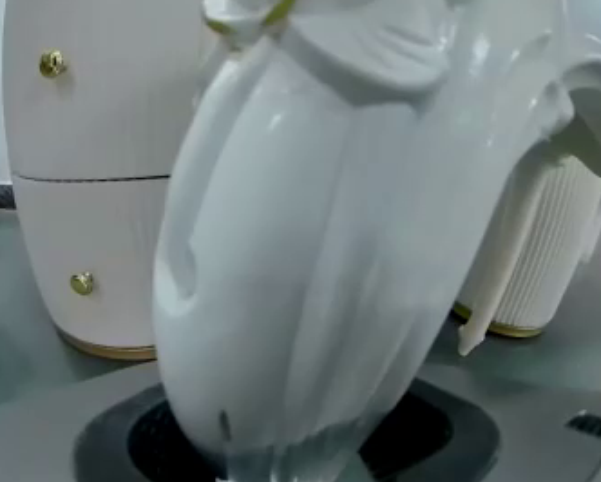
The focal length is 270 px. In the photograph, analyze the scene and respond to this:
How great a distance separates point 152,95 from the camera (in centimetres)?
15.6

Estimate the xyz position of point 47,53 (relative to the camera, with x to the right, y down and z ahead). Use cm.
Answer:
(-16.7, -12.2, 11.4)

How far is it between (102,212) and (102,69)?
123 millimetres

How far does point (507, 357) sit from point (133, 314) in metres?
0.56

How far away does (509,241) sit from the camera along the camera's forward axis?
0.35m

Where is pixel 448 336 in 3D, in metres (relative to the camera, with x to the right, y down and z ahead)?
(0.249, 0.163, 0.427)

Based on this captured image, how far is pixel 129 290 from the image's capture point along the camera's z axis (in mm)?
255

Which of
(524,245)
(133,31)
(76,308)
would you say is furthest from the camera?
(524,245)

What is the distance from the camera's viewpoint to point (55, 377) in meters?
0.26

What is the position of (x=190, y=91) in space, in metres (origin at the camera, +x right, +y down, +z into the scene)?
(-0.078, -0.108, 0.171)

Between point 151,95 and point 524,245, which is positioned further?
point 524,245

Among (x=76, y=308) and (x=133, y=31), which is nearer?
(x=133, y=31)

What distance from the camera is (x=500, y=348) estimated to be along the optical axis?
1.330 ft

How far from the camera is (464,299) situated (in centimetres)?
44.8

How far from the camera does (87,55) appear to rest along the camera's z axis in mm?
123

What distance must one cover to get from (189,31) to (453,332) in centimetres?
53.9

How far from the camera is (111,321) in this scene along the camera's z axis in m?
0.28

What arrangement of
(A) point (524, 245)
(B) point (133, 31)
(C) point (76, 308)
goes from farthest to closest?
(A) point (524, 245) → (C) point (76, 308) → (B) point (133, 31)

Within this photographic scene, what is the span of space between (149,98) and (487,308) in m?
0.49

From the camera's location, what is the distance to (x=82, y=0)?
10.2 cm

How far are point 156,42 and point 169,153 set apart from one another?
0.08 m

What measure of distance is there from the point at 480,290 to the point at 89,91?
52.5 cm
